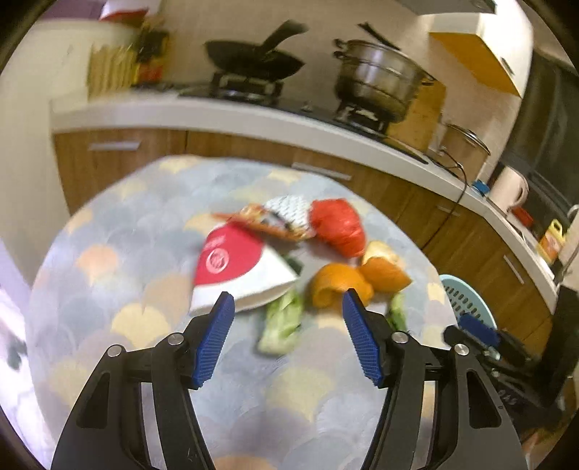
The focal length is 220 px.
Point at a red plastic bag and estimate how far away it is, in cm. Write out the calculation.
Location: (334, 219)
Edge pixels: (327, 199), (347, 257)
Apparent size = √((347 − 327)² + (257 − 199)²) = 61 px
True size ≈ 7.8 cm
Depth = focal length × true size / apparent size = 220 × 7.8 / 61 = 28.1 cm
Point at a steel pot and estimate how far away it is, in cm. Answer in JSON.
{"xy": [380, 80], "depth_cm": 51.5}
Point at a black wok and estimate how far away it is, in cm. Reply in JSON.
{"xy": [246, 59], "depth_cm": 42.1}
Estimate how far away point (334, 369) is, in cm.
17.6
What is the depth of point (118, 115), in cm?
29.4
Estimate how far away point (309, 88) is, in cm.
80.2
